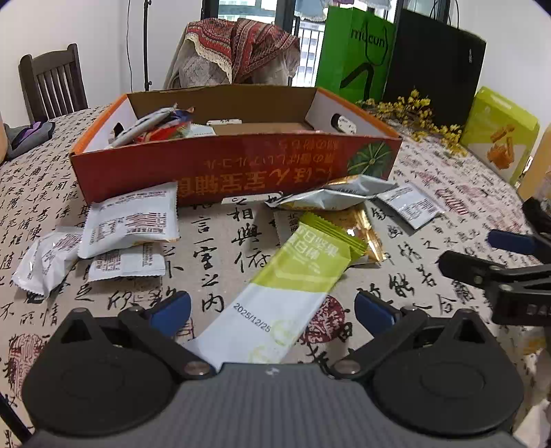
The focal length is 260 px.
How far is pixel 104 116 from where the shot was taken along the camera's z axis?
22.6 cm

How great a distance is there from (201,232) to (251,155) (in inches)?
2.98

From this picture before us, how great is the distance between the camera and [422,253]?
0.704ft

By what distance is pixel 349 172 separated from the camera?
0.25 meters

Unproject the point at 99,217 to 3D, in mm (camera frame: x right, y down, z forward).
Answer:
(-140, -10, 174)

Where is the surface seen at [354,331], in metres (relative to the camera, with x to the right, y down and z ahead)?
(0.053, 0.066, 0.153)

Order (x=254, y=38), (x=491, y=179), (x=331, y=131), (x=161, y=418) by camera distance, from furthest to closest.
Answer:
(x=254, y=38) > (x=491, y=179) > (x=331, y=131) > (x=161, y=418)

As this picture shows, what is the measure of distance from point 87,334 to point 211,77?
108.3cm

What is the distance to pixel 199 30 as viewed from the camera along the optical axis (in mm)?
852

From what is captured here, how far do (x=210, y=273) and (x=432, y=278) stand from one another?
186mm

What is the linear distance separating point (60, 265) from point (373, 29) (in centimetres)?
70.5

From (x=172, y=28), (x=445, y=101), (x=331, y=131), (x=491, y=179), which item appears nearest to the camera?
(x=331, y=131)

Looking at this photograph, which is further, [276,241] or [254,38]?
[254,38]

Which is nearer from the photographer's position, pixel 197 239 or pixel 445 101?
pixel 197 239

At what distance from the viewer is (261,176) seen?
0.23m

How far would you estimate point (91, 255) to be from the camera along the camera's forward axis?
154 mm

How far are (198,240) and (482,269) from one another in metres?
0.20

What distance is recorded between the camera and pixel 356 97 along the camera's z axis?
1.861 feet

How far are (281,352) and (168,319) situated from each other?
2.27 inches

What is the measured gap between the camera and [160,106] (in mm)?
342

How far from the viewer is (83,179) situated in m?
0.17

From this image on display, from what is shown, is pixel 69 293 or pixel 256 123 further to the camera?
pixel 256 123

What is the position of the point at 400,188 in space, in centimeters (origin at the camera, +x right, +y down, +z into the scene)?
(15.3, -5.0, 27.9)
